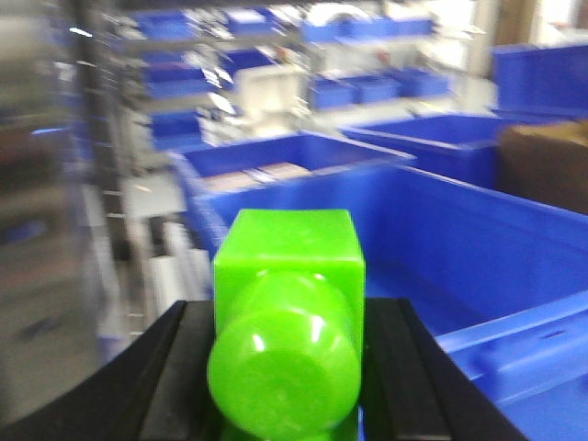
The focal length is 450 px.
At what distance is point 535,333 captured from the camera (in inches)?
10.50

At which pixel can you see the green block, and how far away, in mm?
(286,265), 95 mm

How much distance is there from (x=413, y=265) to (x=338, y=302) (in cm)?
62.0

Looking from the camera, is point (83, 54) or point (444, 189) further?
point (83, 54)

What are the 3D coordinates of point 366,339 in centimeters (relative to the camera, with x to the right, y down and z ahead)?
(1.8, 2.9, 9.7)

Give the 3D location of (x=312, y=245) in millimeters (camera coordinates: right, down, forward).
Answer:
(7, 10, 100)

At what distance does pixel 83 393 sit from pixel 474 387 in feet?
0.216

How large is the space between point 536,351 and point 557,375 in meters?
0.023

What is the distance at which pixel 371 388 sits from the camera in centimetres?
8.8

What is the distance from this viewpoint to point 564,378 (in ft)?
0.895

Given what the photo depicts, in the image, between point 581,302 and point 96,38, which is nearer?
point 581,302

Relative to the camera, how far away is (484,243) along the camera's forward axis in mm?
535

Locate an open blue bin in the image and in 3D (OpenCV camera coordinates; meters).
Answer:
(478, 239), at (0.233, 0.045, 0.544)

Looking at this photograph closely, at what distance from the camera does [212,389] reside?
0.281ft

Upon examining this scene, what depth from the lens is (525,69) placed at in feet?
3.838

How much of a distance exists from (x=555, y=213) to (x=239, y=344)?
0.452 metres

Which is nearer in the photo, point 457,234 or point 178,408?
point 178,408

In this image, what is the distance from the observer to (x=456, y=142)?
1.198 meters

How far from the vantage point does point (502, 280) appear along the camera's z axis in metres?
0.516
